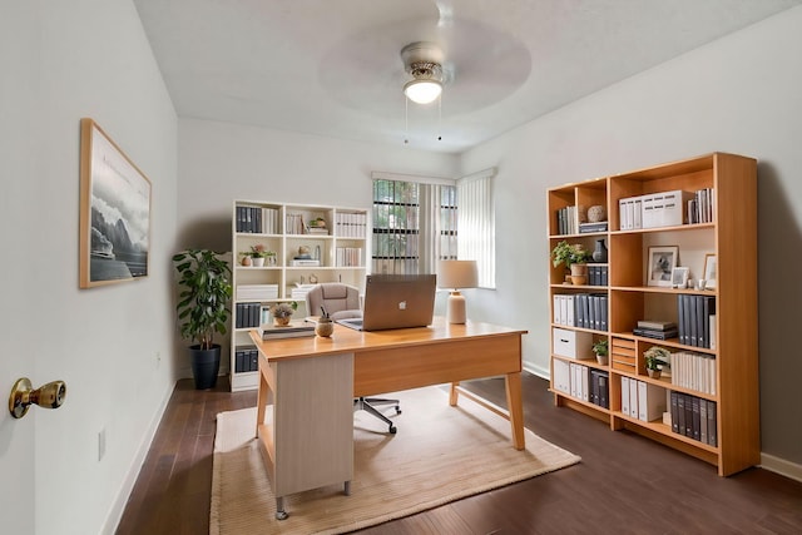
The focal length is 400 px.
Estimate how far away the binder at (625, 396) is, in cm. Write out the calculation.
Edges: (625, 376), (625, 415)
Physical size ≈ 27.9 cm
Size in the image = 415 − 376 = 39 px
Distance from the camera = focal length × physical size / size in the image = 400 × 27.9 / 39 = 286.2 cm
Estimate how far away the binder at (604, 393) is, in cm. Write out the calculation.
Edges: (603, 372), (604, 408)
Physical size ≈ 26.9 cm
Size in the image = √((604 − 603)² + (408 − 372)²) = 36 px
Distance from the camera = focal length × physical size / size in the image = 400 × 26.9 / 36 = 298.9 cm
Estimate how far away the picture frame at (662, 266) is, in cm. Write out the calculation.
Edges: (662, 245), (662, 287)
Physical size ≈ 30.5 cm
Size in the image = 287 − 245 = 42 px
Distance from the camera = focal length × physical size / size in the image = 400 × 30.5 / 42 = 290.5 cm
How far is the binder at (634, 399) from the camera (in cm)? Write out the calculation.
Edges: (633, 379), (634, 418)
Physical size ≈ 27.5 cm
Size in the image = √((634 − 633)² + (418 − 379)²) = 39 px
Distance from the camera = focal length × physical size / size in the image = 400 × 27.5 / 39 = 282.1 cm
